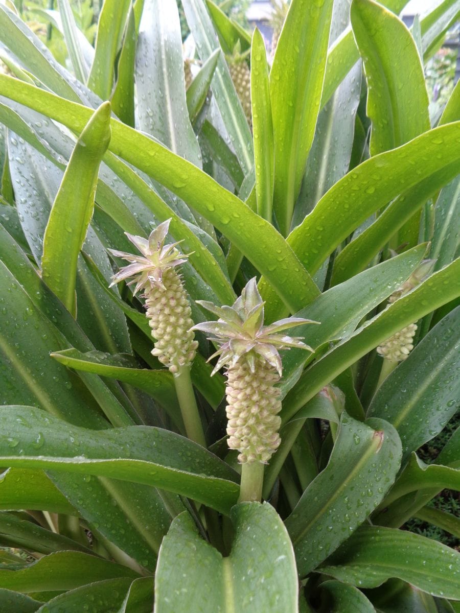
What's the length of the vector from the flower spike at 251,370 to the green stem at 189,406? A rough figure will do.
~8 in

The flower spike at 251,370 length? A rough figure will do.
~5 in

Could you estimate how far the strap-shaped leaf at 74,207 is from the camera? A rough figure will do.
~23 in

